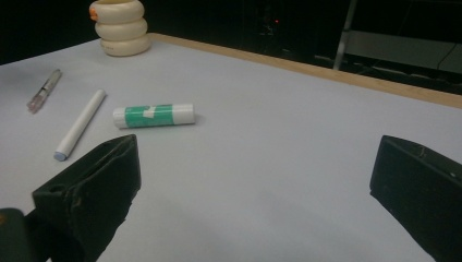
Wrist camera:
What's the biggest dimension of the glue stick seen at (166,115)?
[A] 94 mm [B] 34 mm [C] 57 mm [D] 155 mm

A

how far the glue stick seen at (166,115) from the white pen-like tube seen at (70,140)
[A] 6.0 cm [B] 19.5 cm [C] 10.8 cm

C

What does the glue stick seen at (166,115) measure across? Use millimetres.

24 mm

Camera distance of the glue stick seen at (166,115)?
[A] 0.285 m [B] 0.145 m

A

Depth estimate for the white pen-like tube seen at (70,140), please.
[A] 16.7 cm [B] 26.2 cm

B

